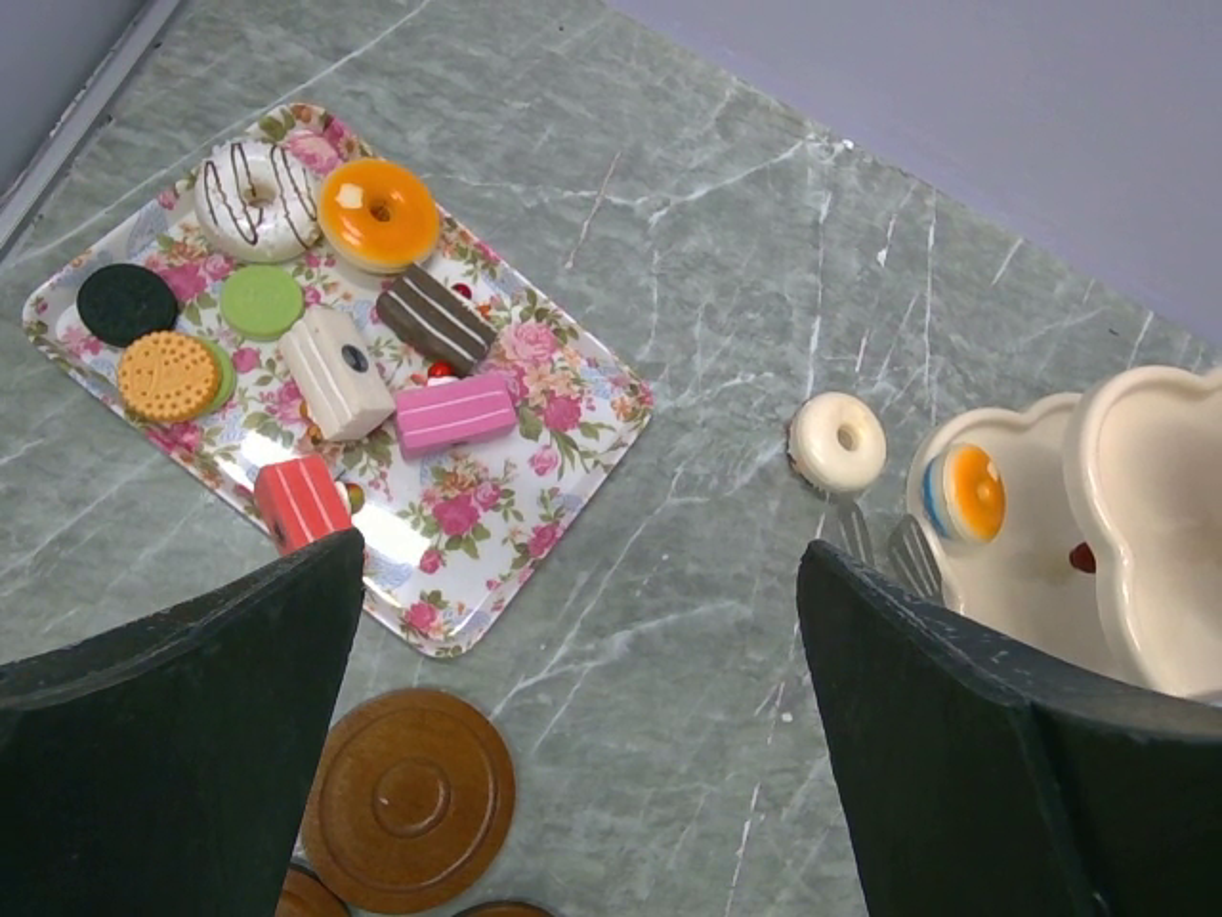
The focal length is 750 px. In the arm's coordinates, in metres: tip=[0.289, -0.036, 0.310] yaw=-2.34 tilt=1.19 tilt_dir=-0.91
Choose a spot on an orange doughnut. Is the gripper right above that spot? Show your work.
Orange doughnut: pixel (379, 218)
Spot straight below the gripper: (424, 633)
Error right in the picture ≈ -0.050 m
Error up in the picture ≈ 0.233 m
Picture right, in the arm's axes = (cos(yaw), sin(yaw)) = (cos(-2.34), sin(-2.34)) = (-0.696, -0.718)
Picture up, in the arm's axes = (-sin(yaw), cos(yaw)) = (0.718, -0.696)
Move = error right × picture right + error up × picture up = -0.050 × (-0.696, -0.718) + 0.233 × (0.718, -0.696) = (0.202, -0.126) m
New position = tip + move = (0.289, -0.036) + (0.202, -0.126) = (0.491, -0.162) m
Length of the move = √(0.202² + (-0.126)²) = 0.238 m
Lined up (within 0.02 m)? 0.238 ≥ 0.02, so no
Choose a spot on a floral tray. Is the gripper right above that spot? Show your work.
Floral tray: pixel (461, 524)
Spot straight below the gripper: (424, 633)
Error right in the picture ≈ 0.015 m
Error up in the picture ≈ 0.063 m
Picture right, in the arm's axes = (cos(yaw), sin(yaw)) = (cos(-2.34), sin(-2.34)) = (-0.696, -0.718)
Picture up, in the arm's axes = (-sin(yaw), cos(yaw)) = (0.718, -0.696)
Move = error right × picture right + error up × picture up = 0.015 × (-0.696, -0.718) + 0.063 × (0.718, -0.696) = (0.035, -0.055) m
New position = tip + move = (0.289, -0.036) + (0.035, -0.055) = (0.324, -0.091) m
Length of the move = √(0.035² + (-0.055)²) = 0.065 m
Lined up (within 0.02 m)? 0.065 ≥ 0.02, so no
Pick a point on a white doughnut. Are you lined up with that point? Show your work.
White doughnut: pixel (256, 195)
Spot straight below the gripper: (424, 633)
Error right in the picture ≈ -0.116 m
Error up in the picture ≈ 0.235 m
Picture right, in the arm's axes = (cos(yaw), sin(yaw)) = (cos(-2.34), sin(-2.34)) = (-0.696, -0.718)
Picture up, in the arm's axes = (-sin(yaw), cos(yaw)) = (0.718, -0.696)
Move = error right × picture right + error up × picture up = -0.116 × (-0.696, -0.718) + 0.235 × (0.718, -0.696) = (0.249, -0.080) m
New position = tip + move = (0.289, -0.036) + (0.249, -0.080) = (0.538, -0.116) m
Length of the move = √(0.249² + (-0.080)²) = 0.262 m
Lined up (within 0.02 m)? 0.262 ≥ 0.02, so no
